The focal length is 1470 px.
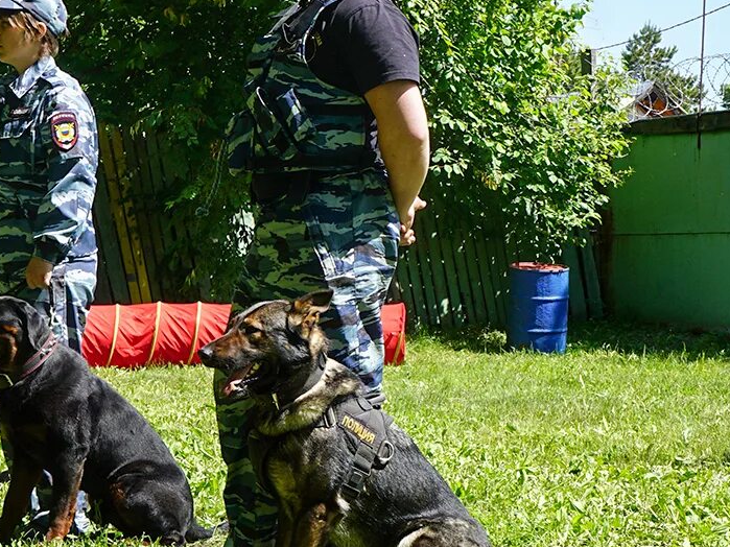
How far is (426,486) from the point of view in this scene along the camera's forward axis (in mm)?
4440

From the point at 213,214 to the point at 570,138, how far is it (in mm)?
3622

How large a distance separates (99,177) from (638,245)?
568 centimetres

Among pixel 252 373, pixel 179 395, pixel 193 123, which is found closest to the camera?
pixel 252 373

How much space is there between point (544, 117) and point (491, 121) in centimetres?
75

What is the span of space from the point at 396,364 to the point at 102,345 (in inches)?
90.1

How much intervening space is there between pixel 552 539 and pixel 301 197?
1.67m

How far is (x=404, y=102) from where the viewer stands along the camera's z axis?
419 cm

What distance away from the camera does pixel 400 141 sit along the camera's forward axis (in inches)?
166

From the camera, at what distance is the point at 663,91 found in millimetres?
15768

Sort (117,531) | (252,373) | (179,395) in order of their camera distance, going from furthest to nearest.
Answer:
(179,395)
(117,531)
(252,373)

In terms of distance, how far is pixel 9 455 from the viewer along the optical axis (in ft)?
17.2

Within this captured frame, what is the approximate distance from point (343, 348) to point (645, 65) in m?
18.0

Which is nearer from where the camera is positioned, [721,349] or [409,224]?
[409,224]

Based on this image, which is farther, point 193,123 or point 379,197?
point 193,123

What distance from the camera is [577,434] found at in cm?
786

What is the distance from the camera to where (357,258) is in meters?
4.38

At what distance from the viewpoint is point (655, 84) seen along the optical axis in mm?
16513

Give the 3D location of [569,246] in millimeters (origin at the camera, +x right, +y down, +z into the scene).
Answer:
(2168, -281, 15450)

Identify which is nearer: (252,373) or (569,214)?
(252,373)

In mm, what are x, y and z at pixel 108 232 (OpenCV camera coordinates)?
(-2163, -353, 12794)

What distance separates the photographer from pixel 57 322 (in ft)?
18.1

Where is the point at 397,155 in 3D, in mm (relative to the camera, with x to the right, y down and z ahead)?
(96, -343, 4262)
